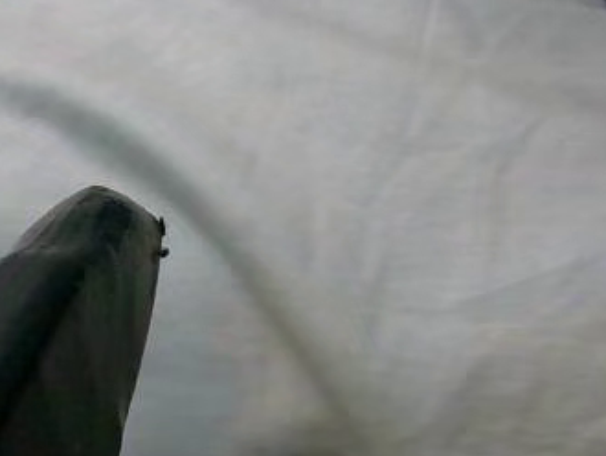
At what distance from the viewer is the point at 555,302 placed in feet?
0.495

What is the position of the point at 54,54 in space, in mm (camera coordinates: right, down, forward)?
(-68, -48, 208)

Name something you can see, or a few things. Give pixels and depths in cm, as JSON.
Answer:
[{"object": "pillow", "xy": [386, 170], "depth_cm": 17.0}]

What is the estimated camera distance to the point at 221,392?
16.8 cm

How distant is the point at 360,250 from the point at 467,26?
9.2 centimetres

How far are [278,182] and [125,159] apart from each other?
39 mm

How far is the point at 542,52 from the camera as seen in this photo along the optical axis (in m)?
0.213

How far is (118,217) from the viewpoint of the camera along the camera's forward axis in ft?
0.300

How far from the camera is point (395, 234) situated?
0.162m

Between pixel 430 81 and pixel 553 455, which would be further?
pixel 430 81

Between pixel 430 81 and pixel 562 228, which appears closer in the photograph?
pixel 562 228

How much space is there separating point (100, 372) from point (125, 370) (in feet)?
0.036

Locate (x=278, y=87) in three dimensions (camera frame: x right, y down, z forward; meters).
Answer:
(-0.006, -0.036, 0.189)

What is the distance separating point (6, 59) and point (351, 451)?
142mm

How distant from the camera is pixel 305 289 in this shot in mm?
162

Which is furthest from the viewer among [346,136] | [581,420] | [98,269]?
[346,136]

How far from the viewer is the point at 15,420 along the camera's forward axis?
6.2 centimetres

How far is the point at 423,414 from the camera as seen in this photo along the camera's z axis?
0.152 meters
